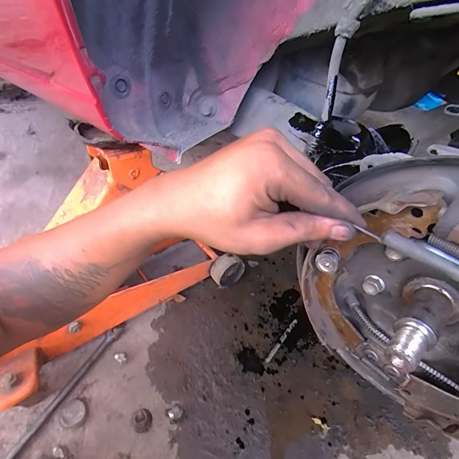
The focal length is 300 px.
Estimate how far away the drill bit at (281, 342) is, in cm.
74.4
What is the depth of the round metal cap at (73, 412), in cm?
58.8
